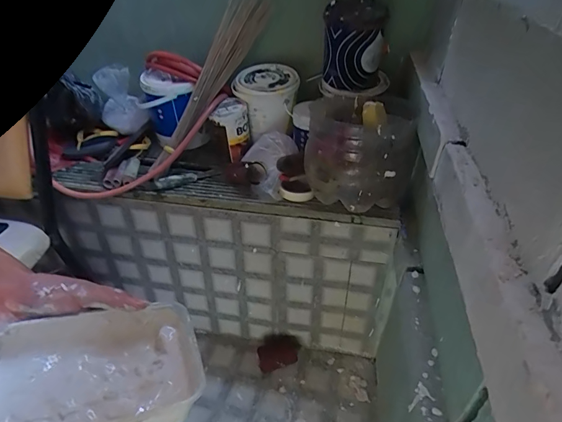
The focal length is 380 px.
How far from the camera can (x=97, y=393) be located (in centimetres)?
31.3

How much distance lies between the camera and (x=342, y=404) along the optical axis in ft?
3.431

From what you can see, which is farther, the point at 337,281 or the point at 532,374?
the point at 337,281

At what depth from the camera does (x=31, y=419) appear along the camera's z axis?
0.284 m

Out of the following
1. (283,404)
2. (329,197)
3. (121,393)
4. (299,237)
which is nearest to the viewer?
(121,393)

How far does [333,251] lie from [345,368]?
429mm

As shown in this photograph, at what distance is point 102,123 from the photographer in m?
1.131

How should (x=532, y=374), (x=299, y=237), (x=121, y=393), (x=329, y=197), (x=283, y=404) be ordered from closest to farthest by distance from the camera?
(x=532, y=374), (x=121, y=393), (x=329, y=197), (x=299, y=237), (x=283, y=404)

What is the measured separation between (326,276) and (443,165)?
483 mm

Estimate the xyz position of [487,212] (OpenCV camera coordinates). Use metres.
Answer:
(0.245, 0.002, 0.451)

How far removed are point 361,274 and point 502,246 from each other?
589mm

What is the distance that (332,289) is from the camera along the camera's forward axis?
3.346ft

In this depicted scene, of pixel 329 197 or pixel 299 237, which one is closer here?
pixel 329 197

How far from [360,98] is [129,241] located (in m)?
0.705

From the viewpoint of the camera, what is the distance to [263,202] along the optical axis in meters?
0.903

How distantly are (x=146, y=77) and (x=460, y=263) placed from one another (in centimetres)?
88.9

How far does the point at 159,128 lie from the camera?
1056 mm

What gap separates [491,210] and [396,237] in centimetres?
42.2

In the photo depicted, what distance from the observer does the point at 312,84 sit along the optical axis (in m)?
1.004

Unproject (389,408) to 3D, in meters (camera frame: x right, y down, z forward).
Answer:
(0.292, 0.530, 1.017)

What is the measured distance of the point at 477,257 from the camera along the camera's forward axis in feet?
1.346

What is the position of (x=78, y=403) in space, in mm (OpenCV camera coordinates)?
(-161, 152, 301)
